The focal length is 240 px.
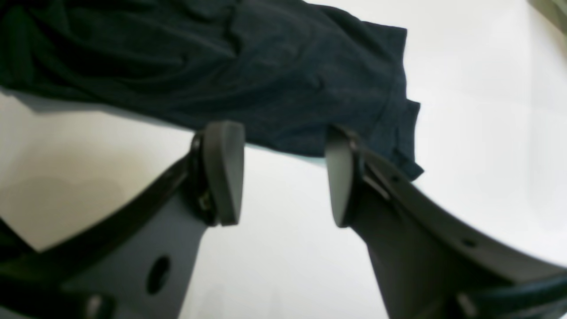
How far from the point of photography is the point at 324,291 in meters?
0.199

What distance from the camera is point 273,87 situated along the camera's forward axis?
9.71 inches

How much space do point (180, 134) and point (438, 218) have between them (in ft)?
0.717

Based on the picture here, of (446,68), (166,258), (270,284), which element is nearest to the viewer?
(166,258)

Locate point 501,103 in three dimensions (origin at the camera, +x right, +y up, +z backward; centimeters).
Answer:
(26.0, 6.8, -28.7)

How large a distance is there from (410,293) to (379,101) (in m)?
0.232

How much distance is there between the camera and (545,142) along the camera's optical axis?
0.277 meters

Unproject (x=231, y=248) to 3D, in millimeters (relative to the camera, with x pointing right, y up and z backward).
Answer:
(-44, -73, -200)

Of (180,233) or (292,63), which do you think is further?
(292,63)

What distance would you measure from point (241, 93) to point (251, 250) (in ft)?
0.473

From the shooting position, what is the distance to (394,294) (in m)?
0.073

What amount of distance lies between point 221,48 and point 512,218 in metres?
0.341

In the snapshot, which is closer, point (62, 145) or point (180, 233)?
point (180, 233)

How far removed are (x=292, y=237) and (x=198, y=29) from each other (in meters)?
0.236

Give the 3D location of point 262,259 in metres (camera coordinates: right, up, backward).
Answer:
(-0.018, -0.083, -0.201)

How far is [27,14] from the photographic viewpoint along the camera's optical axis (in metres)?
0.242

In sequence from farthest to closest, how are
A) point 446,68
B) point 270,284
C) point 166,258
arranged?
point 446,68 → point 270,284 → point 166,258

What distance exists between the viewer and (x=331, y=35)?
279 mm

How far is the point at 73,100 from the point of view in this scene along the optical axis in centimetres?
22.2

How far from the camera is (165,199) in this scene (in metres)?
0.070

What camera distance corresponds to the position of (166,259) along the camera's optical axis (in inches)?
2.77

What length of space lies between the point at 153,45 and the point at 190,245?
0.239 m
